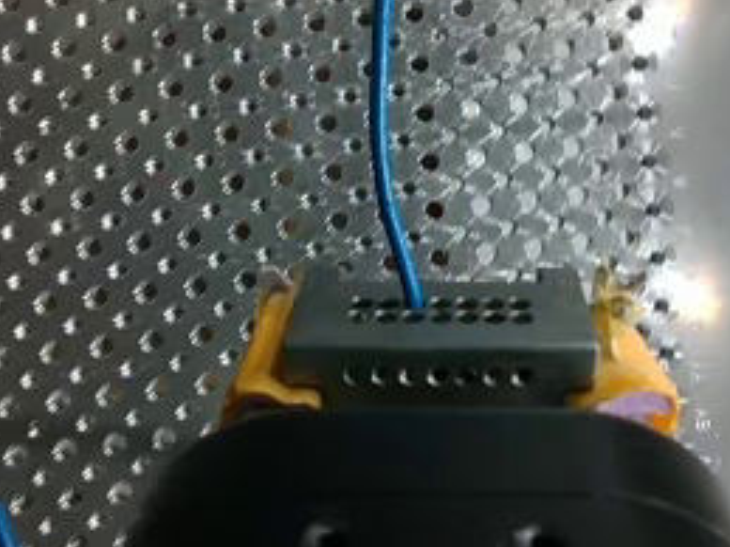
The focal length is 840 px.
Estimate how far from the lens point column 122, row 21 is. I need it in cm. That's 35.9 cm.
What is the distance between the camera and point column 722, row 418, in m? That's 0.349 m.
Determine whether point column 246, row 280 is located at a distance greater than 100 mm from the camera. Yes
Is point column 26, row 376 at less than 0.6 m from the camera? Yes
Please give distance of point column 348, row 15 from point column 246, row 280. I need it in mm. I get 119 mm.
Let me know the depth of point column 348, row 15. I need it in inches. The depth is 13.9 in.
